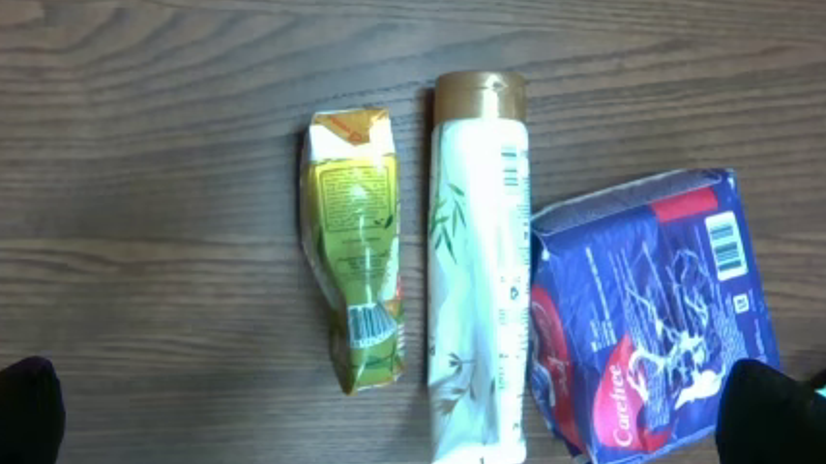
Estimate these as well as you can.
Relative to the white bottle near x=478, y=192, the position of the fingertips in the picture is lower.
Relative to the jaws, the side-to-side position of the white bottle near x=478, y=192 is 4.9 centimeters to the right.
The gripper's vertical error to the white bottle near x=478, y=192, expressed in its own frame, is 7.1 centimeters down.
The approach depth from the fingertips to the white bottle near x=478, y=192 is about 20.1 centimeters.
